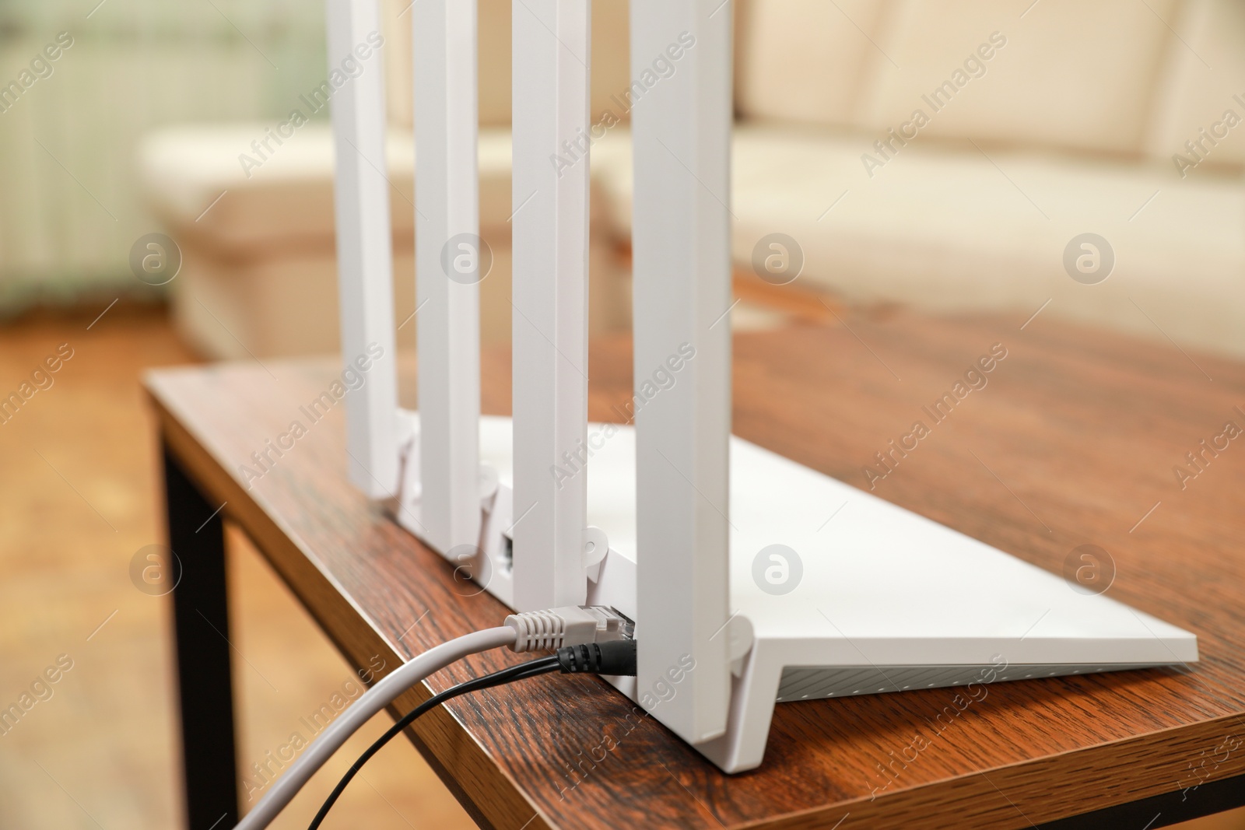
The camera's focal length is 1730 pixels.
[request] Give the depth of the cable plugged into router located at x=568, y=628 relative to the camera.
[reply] around 49.3 cm
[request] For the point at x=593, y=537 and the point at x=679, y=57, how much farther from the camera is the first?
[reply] around 8.7 cm
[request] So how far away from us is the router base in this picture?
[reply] around 49.4 cm
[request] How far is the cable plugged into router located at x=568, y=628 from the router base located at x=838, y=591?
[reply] around 7.8 cm
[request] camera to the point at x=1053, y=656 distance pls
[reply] around 50.1 cm
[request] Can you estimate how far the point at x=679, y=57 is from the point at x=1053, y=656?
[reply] around 20.8 cm
